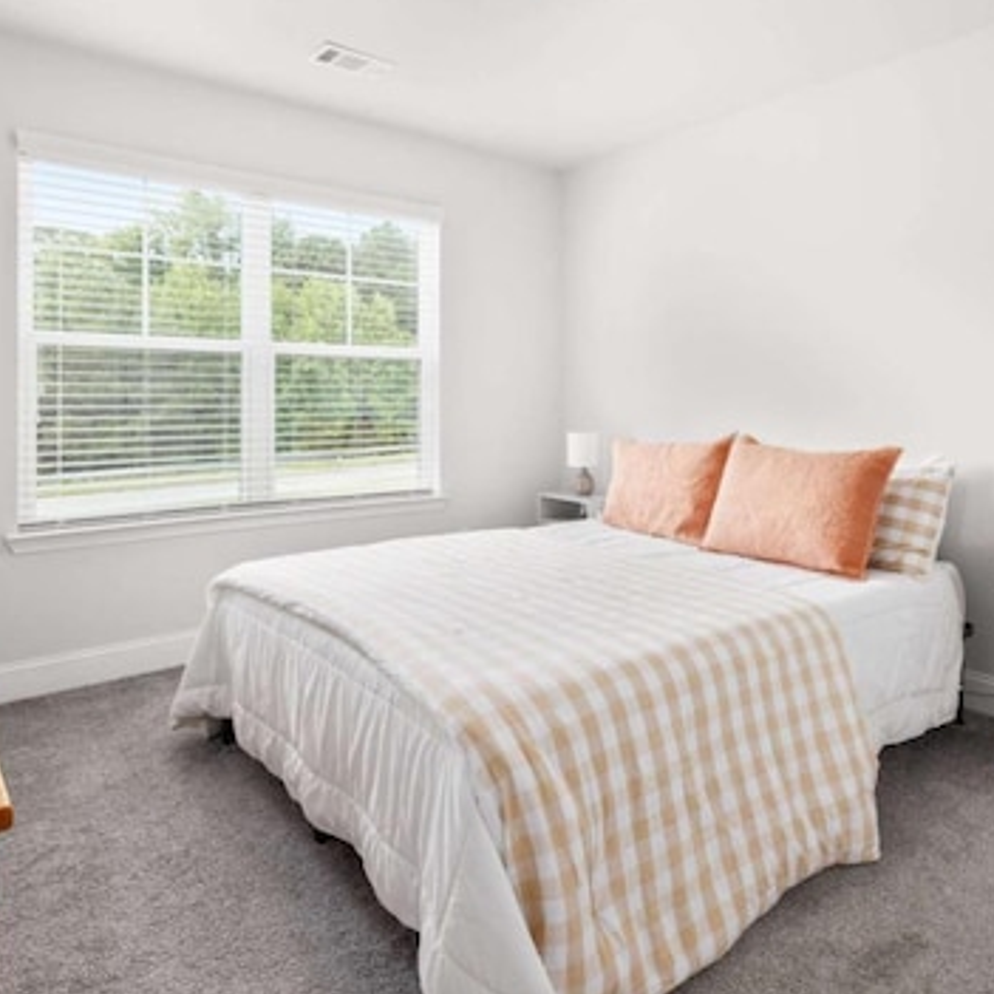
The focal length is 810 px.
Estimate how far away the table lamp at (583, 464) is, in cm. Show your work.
Opposite edges: (583, 430), (584, 497)
Physical span ≈ 36.2 cm
Span in pixels = √((584 - 583)² + (497 - 430)²) = 67 px
Distance = focal length × physical span / span in pixels = 810 × 36.2 / 67 = 437.6 cm
